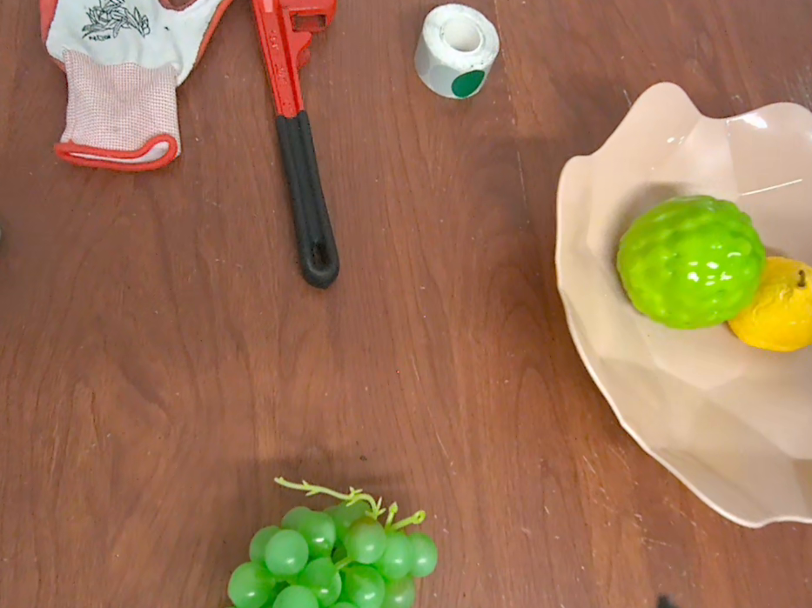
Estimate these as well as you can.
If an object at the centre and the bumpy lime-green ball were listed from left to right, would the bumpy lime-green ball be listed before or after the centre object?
After
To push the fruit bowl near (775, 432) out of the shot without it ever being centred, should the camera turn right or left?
Left
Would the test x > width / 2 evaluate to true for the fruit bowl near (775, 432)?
Yes
